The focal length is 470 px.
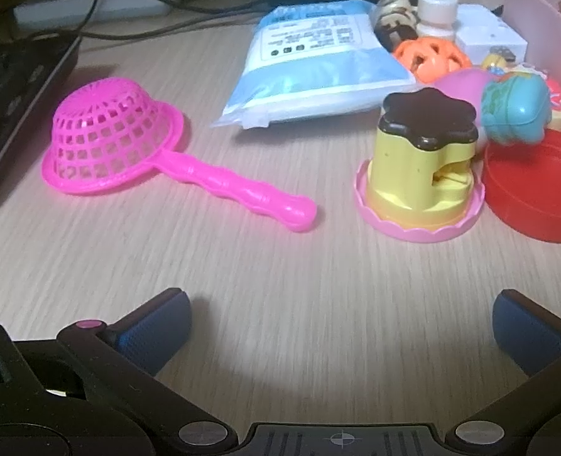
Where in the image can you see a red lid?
[550,196]

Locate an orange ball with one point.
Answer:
[431, 58]

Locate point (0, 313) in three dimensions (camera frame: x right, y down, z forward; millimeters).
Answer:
(-110, 35, 158)

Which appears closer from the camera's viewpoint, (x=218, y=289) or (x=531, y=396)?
(x=531, y=396)

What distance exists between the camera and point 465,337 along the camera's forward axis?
0.455ft

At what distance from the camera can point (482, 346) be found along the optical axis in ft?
0.444

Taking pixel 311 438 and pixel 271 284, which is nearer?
pixel 311 438

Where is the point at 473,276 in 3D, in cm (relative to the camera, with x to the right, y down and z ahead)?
(6.7, 1.8, 15.4)

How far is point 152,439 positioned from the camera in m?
0.066

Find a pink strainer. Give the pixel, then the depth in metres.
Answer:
[120, 139], 0.198 metres

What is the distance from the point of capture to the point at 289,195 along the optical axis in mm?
192

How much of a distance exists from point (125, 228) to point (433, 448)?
15.5 centimetres

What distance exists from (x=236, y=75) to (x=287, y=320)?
0.171 metres

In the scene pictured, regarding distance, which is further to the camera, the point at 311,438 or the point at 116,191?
the point at 116,191

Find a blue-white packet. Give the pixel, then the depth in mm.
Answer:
(315, 64), 205 mm

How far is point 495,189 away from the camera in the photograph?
164 millimetres

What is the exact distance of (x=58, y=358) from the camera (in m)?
0.088

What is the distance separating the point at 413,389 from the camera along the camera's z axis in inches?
5.06

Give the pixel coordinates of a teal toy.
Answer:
(516, 108)

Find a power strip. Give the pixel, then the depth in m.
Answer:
(101, 4), 0.348 m

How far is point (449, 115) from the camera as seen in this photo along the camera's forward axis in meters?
0.155

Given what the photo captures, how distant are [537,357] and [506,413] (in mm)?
45

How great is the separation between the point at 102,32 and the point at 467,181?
0.316 metres
